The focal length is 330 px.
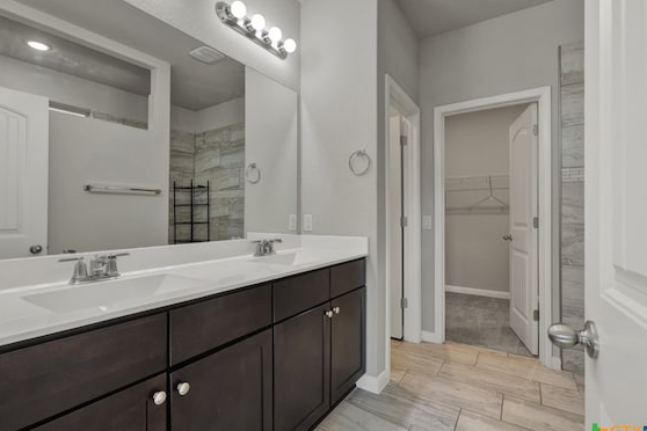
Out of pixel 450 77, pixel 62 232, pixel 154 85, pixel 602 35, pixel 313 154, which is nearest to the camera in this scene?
pixel 602 35

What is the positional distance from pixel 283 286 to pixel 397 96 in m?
1.74

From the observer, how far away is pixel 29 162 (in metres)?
1.12

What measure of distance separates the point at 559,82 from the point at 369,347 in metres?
2.34

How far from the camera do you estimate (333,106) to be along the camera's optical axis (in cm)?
225

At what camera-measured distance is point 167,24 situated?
1.55 meters

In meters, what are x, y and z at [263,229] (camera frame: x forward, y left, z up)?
(2.12, 0.39, -0.09)

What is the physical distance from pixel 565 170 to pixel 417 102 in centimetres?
126

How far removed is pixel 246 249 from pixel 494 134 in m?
3.81

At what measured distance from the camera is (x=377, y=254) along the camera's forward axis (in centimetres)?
210

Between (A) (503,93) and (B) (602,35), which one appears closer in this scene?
(B) (602,35)

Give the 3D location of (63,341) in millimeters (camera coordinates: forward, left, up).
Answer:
(750, 600, -289)

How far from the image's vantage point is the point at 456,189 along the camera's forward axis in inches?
179

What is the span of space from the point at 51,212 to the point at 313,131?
1.60 metres

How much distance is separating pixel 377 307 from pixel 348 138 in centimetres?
113

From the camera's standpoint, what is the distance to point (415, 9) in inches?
99.5

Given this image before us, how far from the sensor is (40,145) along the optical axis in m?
1.14

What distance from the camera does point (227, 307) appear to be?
3.80 ft

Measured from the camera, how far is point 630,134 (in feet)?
1.38

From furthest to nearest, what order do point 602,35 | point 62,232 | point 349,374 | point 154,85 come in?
point 349,374 > point 154,85 > point 62,232 > point 602,35

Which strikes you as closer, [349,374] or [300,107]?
[349,374]

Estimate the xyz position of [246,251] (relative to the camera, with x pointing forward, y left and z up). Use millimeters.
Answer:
(1990, 472, -222)

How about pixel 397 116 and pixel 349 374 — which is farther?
pixel 397 116
